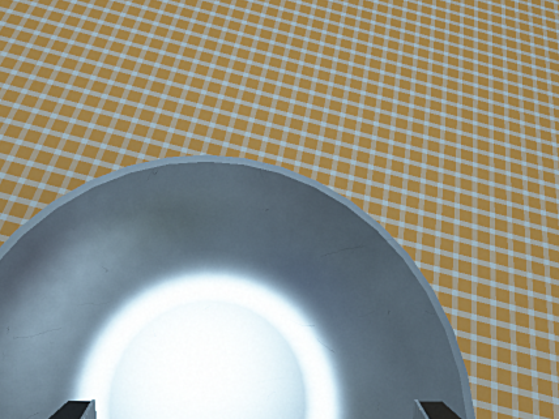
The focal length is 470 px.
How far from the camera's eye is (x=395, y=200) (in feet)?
0.75

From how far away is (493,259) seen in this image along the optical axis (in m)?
0.23

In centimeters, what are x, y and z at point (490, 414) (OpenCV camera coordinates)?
(8.4, 8.2, 19.5)

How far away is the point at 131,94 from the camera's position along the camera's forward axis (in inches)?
8.91

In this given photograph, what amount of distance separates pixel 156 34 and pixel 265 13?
0.06 m

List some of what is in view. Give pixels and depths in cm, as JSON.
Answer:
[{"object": "bowl", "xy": [199, 355], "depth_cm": 17.8}]

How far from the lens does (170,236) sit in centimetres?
18.7

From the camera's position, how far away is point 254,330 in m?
0.19

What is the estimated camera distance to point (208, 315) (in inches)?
7.29

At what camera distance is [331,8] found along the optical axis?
0.911ft

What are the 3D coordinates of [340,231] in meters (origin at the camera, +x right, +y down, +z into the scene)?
(0.024, 0.009, 0.188)

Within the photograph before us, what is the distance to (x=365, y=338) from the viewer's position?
0.18 metres
